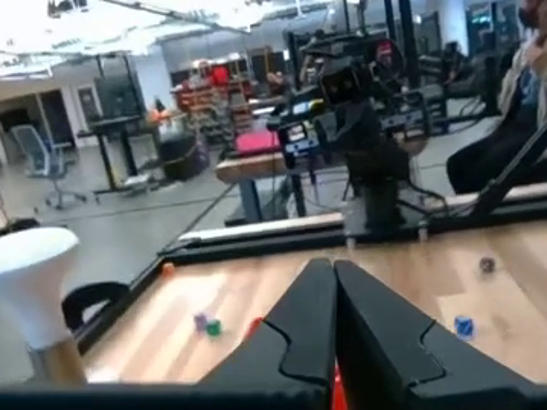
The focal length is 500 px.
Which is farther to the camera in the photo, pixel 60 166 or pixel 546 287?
pixel 60 166

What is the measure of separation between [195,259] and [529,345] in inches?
21.30

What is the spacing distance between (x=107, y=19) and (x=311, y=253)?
13.828ft

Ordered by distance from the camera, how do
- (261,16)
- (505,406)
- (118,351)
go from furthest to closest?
(261,16) → (118,351) → (505,406)

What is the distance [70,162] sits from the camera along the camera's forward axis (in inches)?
183.20

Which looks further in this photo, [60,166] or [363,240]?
[60,166]

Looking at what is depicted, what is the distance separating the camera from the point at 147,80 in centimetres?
441.6

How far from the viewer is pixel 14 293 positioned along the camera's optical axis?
413 mm

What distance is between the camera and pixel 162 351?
56.0 centimetres

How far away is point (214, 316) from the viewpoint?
62.1 centimetres

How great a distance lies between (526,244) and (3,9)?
15.695ft

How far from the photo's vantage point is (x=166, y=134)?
451.1 cm

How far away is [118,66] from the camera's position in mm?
4421

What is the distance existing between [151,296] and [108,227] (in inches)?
124.00

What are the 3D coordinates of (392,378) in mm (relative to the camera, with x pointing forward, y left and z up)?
(65, -16, -23)

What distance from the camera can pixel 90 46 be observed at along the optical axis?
4402 millimetres

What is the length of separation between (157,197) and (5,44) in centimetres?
186.9

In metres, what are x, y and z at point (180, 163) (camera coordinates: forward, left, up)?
(4.543, 0.841, 0.374)

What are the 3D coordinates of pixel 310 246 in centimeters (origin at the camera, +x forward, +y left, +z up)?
(78.6, -5.9, -6.6)

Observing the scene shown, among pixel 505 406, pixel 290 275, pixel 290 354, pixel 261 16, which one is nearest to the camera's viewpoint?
pixel 505 406

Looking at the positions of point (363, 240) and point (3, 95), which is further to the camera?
point (3, 95)

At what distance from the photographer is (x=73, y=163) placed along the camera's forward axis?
466.6cm

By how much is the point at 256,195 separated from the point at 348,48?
1.308 meters
